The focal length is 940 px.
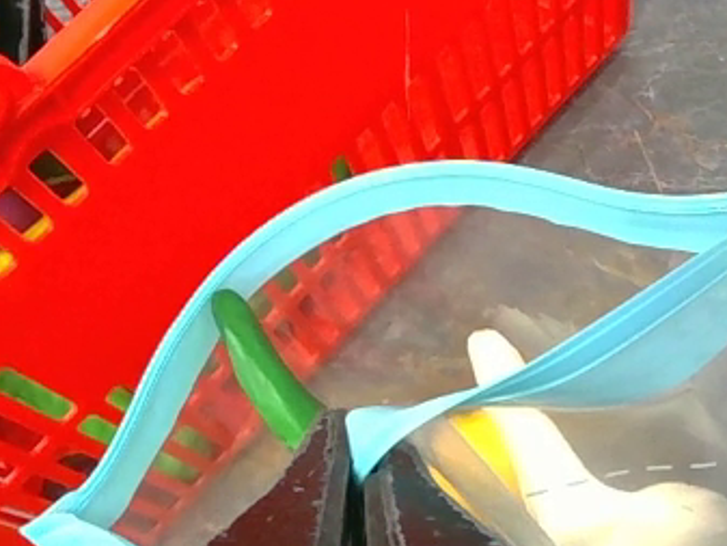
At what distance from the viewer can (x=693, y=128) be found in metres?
0.448

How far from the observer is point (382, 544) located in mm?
95

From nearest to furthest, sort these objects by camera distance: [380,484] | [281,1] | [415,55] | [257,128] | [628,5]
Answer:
[380,484]
[281,1]
[257,128]
[415,55]
[628,5]

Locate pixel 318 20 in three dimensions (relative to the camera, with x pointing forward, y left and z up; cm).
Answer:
(30.4, 1.4, 8.1)

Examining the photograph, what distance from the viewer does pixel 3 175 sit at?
24.3 centimetres

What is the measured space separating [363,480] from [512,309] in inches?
12.17

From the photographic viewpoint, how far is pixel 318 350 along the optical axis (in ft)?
1.381

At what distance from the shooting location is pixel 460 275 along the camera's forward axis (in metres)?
0.436

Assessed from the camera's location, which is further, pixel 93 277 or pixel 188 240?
pixel 188 240

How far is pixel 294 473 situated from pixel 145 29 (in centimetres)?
16.9

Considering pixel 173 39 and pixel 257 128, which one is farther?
pixel 257 128

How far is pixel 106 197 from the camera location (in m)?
0.276

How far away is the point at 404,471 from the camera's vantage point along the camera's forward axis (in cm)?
11.5

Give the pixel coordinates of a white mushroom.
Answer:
(620, 525)

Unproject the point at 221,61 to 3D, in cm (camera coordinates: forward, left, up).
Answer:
(28.0, 4.2, 6.2)

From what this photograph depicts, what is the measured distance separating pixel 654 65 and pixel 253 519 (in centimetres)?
43.1

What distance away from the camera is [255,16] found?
281 millimetres

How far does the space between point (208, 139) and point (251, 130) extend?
1.8cm
